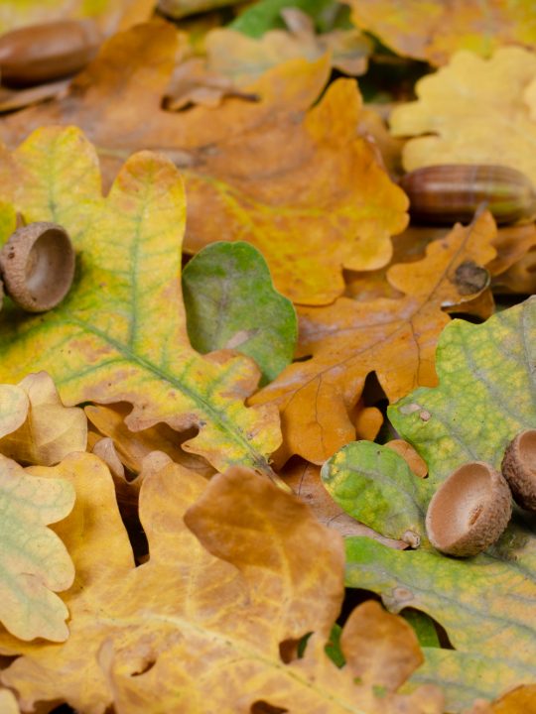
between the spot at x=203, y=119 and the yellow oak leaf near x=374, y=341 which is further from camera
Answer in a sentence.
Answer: Looking at the spot at x=203, y=119 and the yellow oak leaf near x=374, y=341, the one further back is the spot at x=203, y=119.
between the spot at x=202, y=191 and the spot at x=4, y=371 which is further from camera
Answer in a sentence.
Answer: Looking at the spot at x=202, y=191 and the spot at x=4, y=371, the one further back is the spot at x=202, y=191.
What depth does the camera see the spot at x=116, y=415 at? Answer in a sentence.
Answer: Looking through the camera, the spot at x=116, y=415 is about 23.6 cm away.
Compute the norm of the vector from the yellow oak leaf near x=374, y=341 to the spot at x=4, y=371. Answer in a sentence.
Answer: The spot at x=4, y=371 lies at a distance from the yellow oak leaf near x=374, y=341 of about 6.5 cm.
